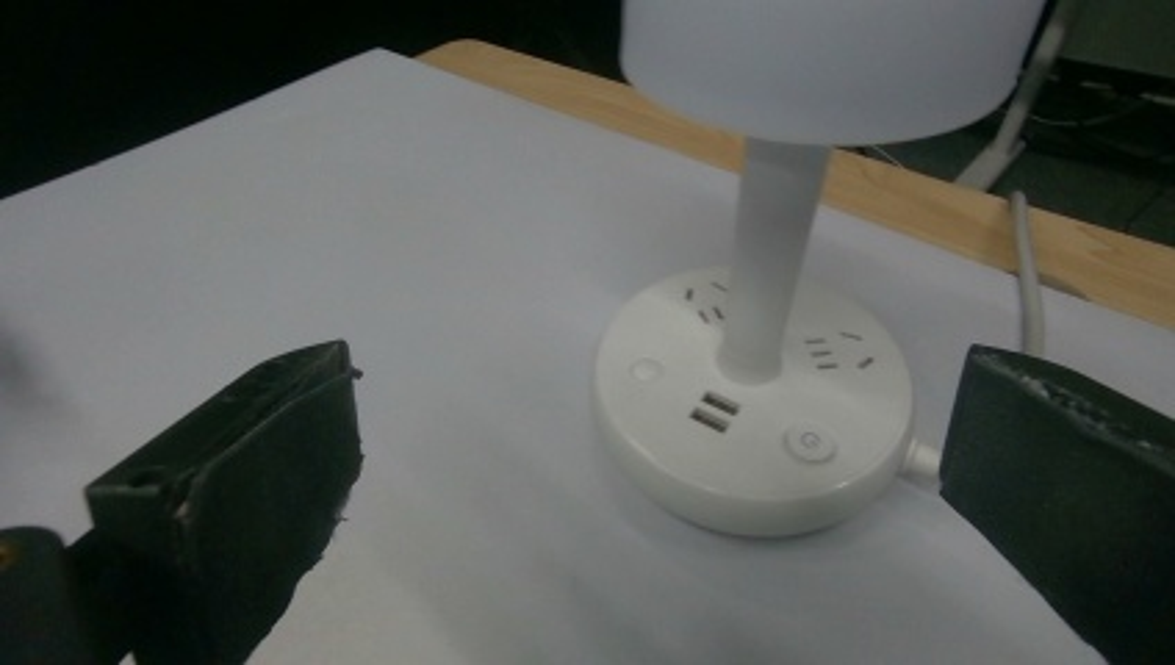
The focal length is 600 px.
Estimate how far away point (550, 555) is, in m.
0.210
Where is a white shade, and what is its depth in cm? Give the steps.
Position in the image: (843, 73)
Opposite edges: (627, 72), (1015, 72)
Span in pixels = 1015 - 627 = 388 px
Real span ≈ 7.8 cm
Depth = focal length · real span / span in pixels = 600 · 7.8 / 388 = 12.1 cm
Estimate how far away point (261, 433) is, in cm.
6.6
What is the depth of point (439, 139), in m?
0.426
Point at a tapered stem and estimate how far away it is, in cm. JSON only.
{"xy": [785, 167], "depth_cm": 16.0}
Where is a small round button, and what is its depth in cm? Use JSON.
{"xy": [810, 444], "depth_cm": 19.8}
